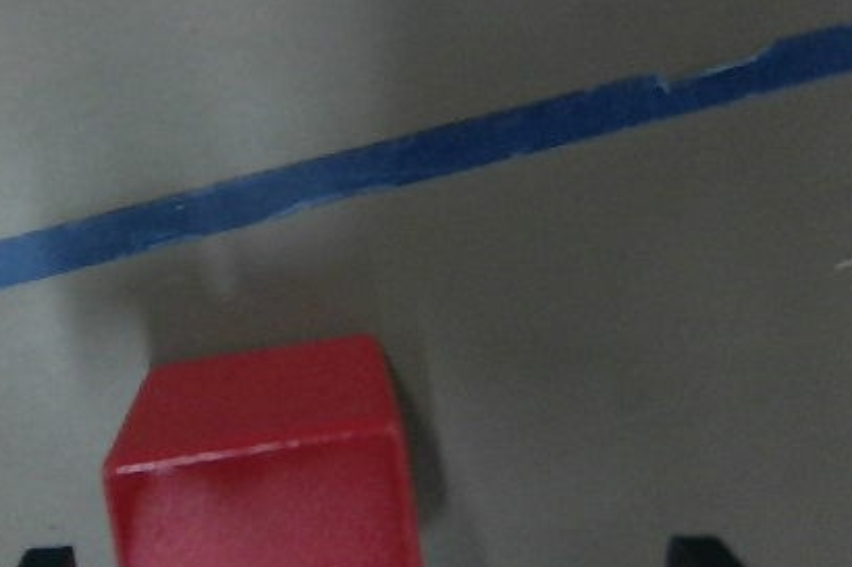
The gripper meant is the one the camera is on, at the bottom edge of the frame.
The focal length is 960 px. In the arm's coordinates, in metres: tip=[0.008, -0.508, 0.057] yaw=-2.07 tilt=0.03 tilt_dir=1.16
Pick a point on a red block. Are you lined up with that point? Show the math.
Red block: pixel (258, 495)
Where the gripper would land: (365, 563)
Error right in the picture ≈ -0.017 m
Error up in the picture ≈ 0.015 m
Picture right, in the arm's axes = (cos(yaw), sin(yaw)) = (cos(-2.07), sin(-2.07)) = (-0.479, -0.878)
Picture up, in the arm's axes = (-sin(yaw), cos(yaw)) = (0.878, -0.479)
Move = error right × picture right + error up × picture up = -0.017 × (-0.479, -0.878) + 0.015 × (0.878, -0.479) = (0.021, 0.008) m
Goal = tip + move = (0.008, -0.508) + (0.021, 0.008) = (0.029, -0.500) m
Distance to move = √(0.021² + 0.008²) = 0.022 m
Lined up (within 0.02 m)? 0.022 ≥ 0.02, so no
